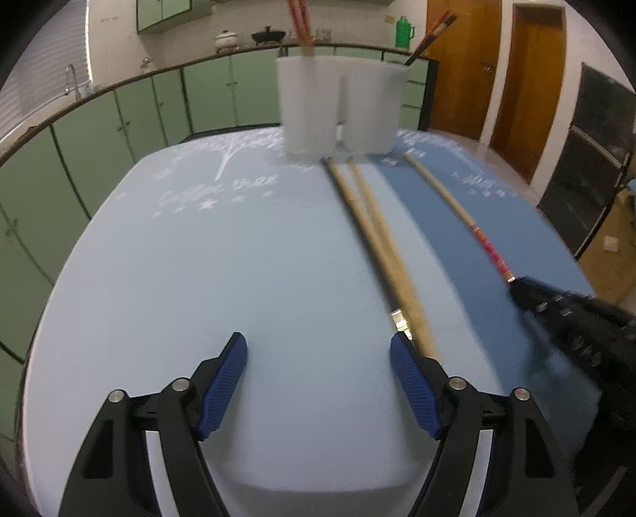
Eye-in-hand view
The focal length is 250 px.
Query: I want to know how far point (279,170) is from the camera. Answer in cm.
Result: The camera sees point (279,170) at a depth of 24.5 centimeters.
Query: Depth estimate for point (294,316), please. Answer in cm.
Result: The depth of point (294,316) is 13.5 centimeters.
Query: What is the depth separation between point (178,280) and point (268,199), the farther of the two, in cm?
Result: Seen from the camera, point (268,199) lies further off than point (178,280) by about 6.0 centimeters.
Query: Say the depth of point (405,361). Answer in cm.
Result: Relative to the camera, point (405,361) sits at a depth of 9.7 centimeters.
Query: please estimate depth for point (210,368)
Answer in cm.
Result: The camera sees point (210,368) at a depth of 8.5 centimeters.
Query: Let me know the depth of point (475,171). Answer in cm.
Result: Measured from the camera, point (475,171) is 27.9 centimeters away.
